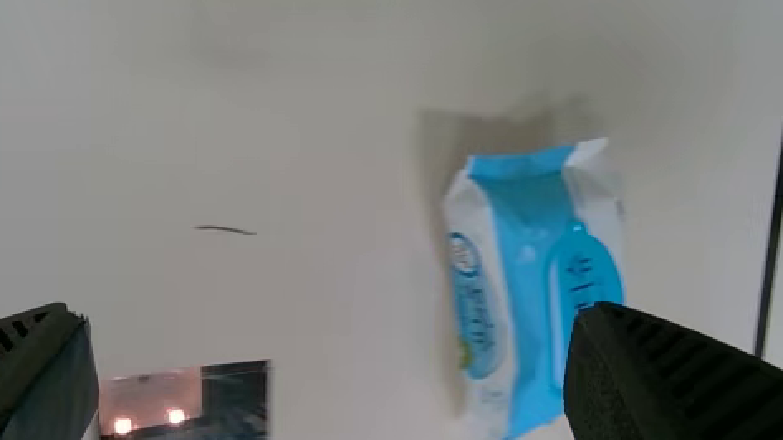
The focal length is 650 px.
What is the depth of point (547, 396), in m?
0.282
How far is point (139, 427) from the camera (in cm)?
25.0
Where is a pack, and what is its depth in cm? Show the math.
Location: (533, 293)
Edge pixels: (454, 308), (623, 285)
Size in pixels = sqrt((623 - 454)^2 + (308 - 285)^2) = 171 px
Physical size ≈ 7.6 cm
Depth = focal length * physical size / size in pixels = 650 * 7.6 / 171 = 28.9 cm
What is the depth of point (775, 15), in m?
0.416
